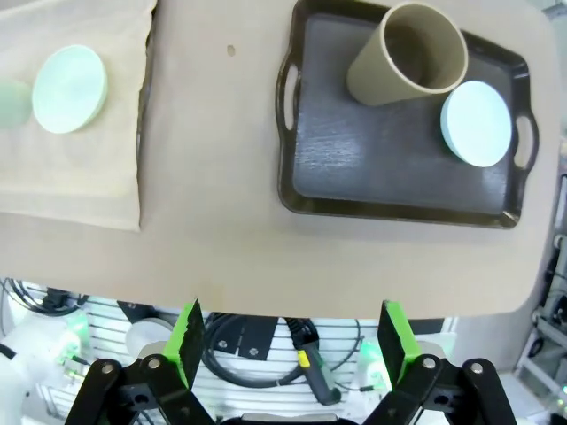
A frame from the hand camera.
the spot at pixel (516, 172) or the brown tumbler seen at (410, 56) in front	brown tumbler seen at (410, 56)
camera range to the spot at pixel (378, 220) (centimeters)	43
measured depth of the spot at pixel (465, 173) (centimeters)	42
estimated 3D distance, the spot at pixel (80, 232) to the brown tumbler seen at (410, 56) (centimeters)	49
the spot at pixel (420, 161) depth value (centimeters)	41
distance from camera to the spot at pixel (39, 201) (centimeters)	39
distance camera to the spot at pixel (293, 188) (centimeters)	41
